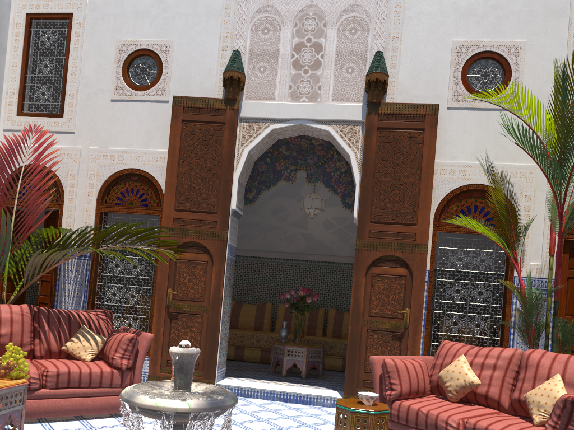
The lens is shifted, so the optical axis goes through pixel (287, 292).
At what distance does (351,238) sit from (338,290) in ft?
2.29

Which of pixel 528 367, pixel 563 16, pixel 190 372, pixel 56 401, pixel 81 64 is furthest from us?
pixel 81 64

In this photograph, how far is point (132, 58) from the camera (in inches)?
174

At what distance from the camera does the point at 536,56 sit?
3909mm

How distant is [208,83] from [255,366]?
296 cm

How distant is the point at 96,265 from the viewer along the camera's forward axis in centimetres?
443

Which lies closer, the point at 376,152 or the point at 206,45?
the point at 376,152

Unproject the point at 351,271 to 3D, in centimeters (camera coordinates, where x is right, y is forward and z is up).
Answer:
(83, 635, 27)

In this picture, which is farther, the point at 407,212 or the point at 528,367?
the point at 407,212

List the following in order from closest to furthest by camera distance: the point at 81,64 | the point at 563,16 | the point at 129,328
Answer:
the point at 129,328
the point at 563,16
the point at 81,64

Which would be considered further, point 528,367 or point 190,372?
point 528,367

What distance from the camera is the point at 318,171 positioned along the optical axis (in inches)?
174

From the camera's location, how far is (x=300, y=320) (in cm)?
504

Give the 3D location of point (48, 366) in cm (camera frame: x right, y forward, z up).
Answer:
(-147, 304, -46)

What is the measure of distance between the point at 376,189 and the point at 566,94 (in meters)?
1.49

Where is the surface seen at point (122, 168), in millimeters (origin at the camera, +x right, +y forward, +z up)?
(-1469, 4384, 1106)

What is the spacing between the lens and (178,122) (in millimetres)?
4210

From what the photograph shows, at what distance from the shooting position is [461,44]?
399cm

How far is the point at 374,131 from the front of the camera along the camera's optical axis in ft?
13.1

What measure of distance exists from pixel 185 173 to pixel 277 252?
247 cm

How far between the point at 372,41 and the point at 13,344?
3.59 meters

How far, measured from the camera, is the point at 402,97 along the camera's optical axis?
405 cm

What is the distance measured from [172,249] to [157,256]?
0.14 meters
